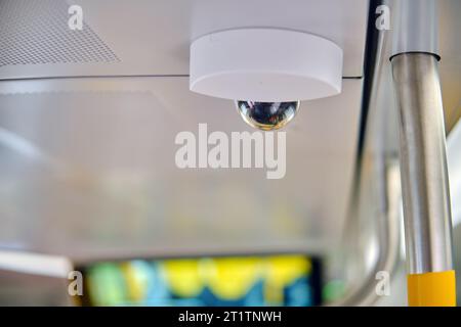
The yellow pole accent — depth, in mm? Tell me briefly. About 756 millimetres.
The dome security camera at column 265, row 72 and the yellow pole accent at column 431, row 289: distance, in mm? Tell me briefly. About 209 millimetres.
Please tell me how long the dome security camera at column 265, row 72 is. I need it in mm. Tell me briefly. My estimate is 119 millimetres.
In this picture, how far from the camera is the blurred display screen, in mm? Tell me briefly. Roughly 2180 millimetres from the viewpoint.
